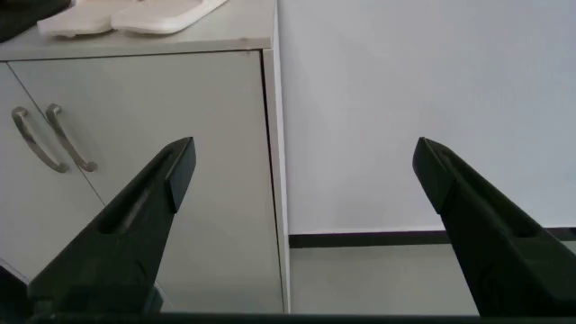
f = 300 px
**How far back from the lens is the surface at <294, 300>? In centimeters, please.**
Close to 65.2 cm.

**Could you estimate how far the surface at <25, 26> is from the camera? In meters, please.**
About 0.325 m.

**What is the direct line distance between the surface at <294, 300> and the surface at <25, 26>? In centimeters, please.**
roughly 64.2 cm

